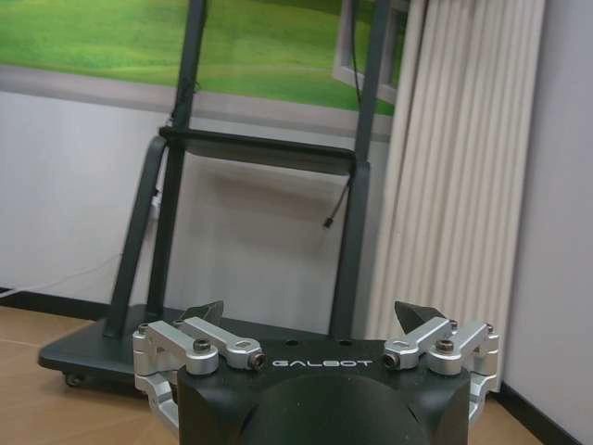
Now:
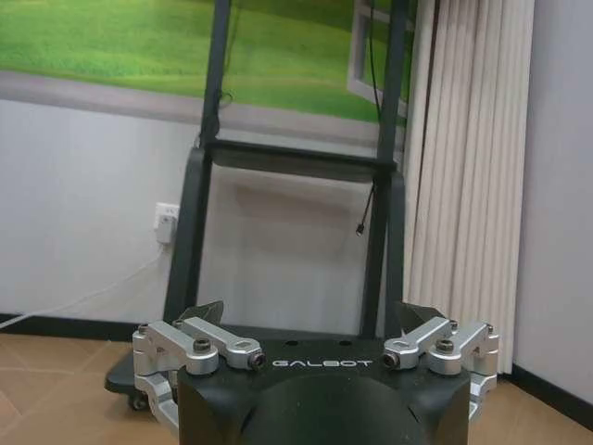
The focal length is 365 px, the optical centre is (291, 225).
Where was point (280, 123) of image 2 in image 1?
[260, 113]
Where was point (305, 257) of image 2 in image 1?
[281, 250]
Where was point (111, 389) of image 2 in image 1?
[43, 365]
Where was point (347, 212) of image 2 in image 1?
[324, 205]
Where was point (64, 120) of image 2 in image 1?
[58, 111]
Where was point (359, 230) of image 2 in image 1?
[326, 224]
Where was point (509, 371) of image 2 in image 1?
[497, 389]
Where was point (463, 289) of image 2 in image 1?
[444, 295]
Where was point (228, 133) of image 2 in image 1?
[204, 122]
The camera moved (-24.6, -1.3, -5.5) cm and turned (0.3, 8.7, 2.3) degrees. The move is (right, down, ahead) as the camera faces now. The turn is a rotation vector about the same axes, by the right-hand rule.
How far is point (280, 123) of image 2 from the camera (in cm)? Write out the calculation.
Match in image 1: (260, 113)
Lens distortion: small
Without the rotation = (260, 113) rotated by (-0.3, -8.7, -2.3) degrees = (199, 115)
Disparity in x = 199 - 280 = -81 px
Pixels from centre = 199 - 291 = -92 px
Depth = (focal length · move right - pixels from centre · move ahead) / disparity = (365 · (-24.6) - (-92) · (-5.5)) / (-81) = (-8979 - 506) / (-81) = -9485 / (-81) = 117.1 cm
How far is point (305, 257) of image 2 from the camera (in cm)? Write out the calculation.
Match in image 1: (281, 250)
Lens distortion: small
Without the rotation = (281, 250) rotated by (-0.3, -8.7, -2.3) degrees = (226, 254)
Disparity in x = 226 - 305 = -79 px
Pixels from centre = 226 - 291 = -65 px
Depth = (focal length · move right - pixels from centre · move ahead) / disparity = (365 · (-24.6) - (-65) · (-5.5)) / (-79) = (-8979 - 357.5) / (-79) = -9336.5 / (-79) = 118.2 cm
